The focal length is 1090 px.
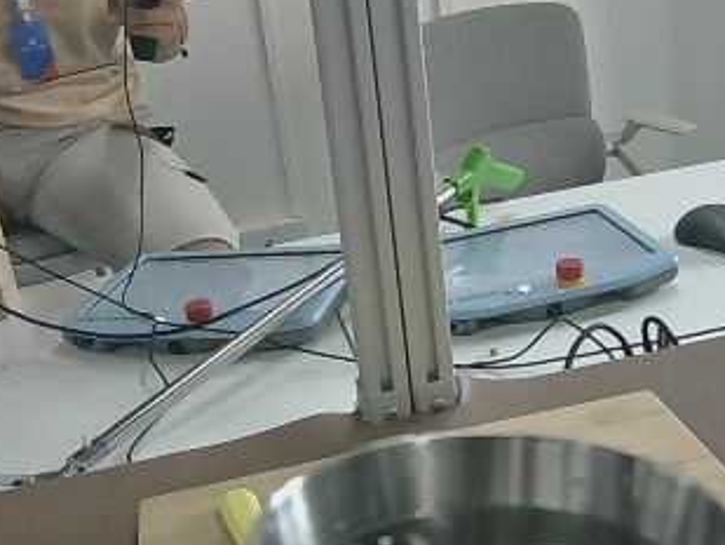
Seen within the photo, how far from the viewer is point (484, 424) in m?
0.701

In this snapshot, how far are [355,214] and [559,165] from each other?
5.484 feet

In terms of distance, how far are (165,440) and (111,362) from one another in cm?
20.7

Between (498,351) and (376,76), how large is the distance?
450mm

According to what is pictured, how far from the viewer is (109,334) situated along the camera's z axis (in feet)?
3.786

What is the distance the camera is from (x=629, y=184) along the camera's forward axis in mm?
1478

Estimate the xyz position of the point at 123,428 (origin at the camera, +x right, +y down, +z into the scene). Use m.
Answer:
(-0.208, 0.136, 0.956)

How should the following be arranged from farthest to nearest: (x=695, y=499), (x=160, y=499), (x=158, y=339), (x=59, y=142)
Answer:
(x=59, y=142) > (x=158, y=339) > (x=160, y=499) > (x=695, y=499)

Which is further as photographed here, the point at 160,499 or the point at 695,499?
the point at 160,499

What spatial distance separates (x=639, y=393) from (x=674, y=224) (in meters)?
0.660

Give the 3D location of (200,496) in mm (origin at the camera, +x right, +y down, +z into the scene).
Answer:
(-96, 134, 651)

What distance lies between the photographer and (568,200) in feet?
4.581

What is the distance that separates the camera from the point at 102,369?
113.7cm

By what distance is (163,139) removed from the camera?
1.676 m

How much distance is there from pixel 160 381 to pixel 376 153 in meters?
0.506

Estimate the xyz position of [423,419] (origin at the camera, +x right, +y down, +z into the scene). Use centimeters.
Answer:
(4.0, 9.7, 71.7)

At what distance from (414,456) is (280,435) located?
44.8 cm

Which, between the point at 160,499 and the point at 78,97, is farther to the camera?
the point at 78,97

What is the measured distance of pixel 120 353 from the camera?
46.02 inches

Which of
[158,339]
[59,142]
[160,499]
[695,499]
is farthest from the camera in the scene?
[59,142]

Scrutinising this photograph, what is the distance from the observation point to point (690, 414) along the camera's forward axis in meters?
0.694

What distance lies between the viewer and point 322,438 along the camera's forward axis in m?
0.716
